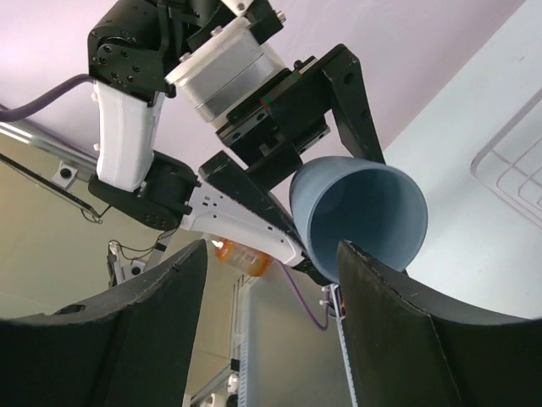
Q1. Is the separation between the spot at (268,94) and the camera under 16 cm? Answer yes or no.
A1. No

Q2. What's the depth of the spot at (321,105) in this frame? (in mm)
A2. Approximately 228 mm

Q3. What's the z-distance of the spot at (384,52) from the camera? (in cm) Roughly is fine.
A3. Approximately 65 cm

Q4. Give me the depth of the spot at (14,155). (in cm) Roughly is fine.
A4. Approximately 76 cm

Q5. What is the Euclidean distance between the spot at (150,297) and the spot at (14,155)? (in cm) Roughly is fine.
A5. Approximately 90 cm

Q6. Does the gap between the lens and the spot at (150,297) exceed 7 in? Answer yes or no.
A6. No

